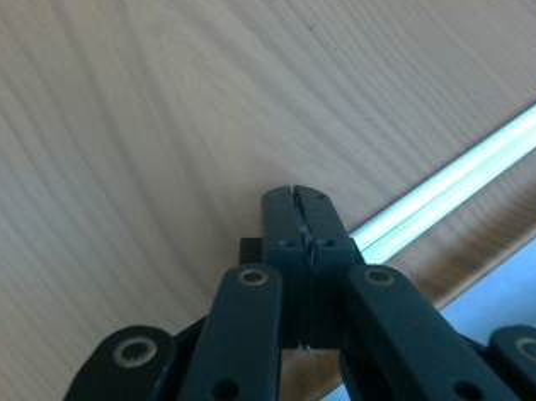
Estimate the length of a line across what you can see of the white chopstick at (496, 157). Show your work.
True size ≈ 1.1 cm
Edges: (485, 141), (505, 169)
Size in pixels = √((505 - 485)² + (169 - 141)²) = 34 px
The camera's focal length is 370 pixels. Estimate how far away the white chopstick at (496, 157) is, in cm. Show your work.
Distance = focal length · true size / size in pixels = 370 · 1.1 / 34 = 12.0 cm
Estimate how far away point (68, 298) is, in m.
0.114
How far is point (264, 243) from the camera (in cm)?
7.7
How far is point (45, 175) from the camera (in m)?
0.114
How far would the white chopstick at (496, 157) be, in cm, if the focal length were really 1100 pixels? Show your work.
Distance = focal length · true size / size in pixels = 1100 · 1.1 / 34 = 35.6 cm
